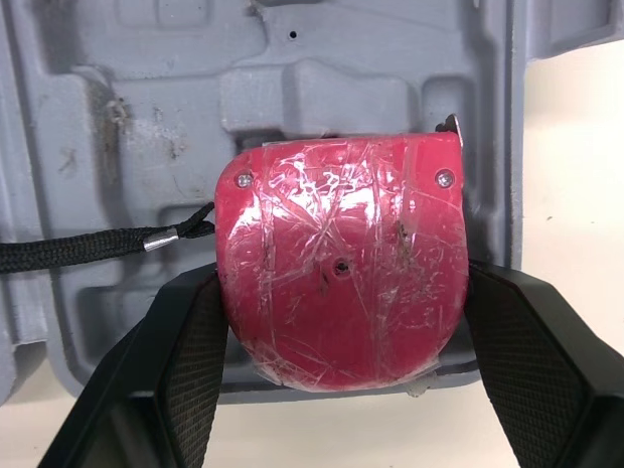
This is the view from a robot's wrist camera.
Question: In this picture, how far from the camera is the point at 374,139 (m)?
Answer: 0.086 metres

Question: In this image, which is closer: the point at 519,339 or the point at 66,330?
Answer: The point at 519,339

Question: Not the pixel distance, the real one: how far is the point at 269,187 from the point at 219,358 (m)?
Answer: 0.040 metres

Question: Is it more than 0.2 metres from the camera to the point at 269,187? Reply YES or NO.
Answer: NO

